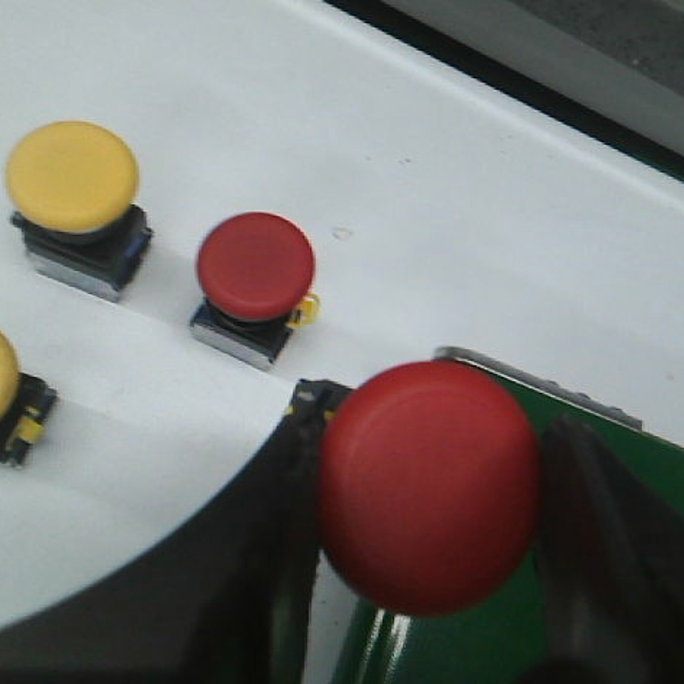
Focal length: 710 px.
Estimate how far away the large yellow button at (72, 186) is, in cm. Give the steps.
True size ≈ 3.7 cm
Endpoints: (72, 121), (72, 232)
Size in pixels = 232 - 121 = 111 px
Depth = focal length × true size / size in pixels = 710 × 3.7 / 111 = 23.7 cm
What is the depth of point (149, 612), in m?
0.065
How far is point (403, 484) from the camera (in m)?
0.109
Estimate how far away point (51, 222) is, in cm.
22.1
